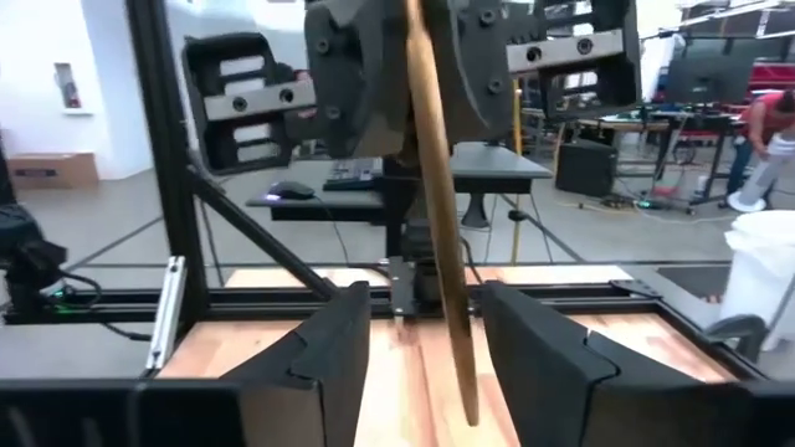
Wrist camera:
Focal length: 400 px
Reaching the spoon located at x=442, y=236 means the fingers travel 0.2 centimeters right, 1.7 centimeters up and 0.1 centimeters back.
